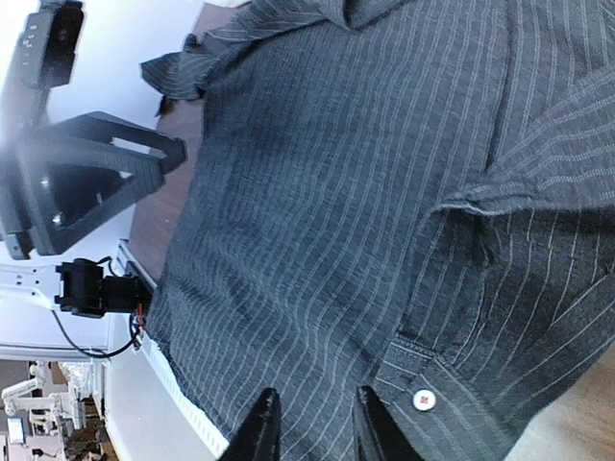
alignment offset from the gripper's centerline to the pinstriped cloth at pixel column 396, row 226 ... right: 2.0 in, up: 0.3 in
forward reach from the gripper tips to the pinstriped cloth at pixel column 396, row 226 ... 4.9 in
